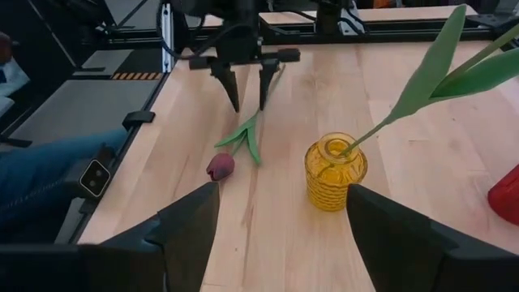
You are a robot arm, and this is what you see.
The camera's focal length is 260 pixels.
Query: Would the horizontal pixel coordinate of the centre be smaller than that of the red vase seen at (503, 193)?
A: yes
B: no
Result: A
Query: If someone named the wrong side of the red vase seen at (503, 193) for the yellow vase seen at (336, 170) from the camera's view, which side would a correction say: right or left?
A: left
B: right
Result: A
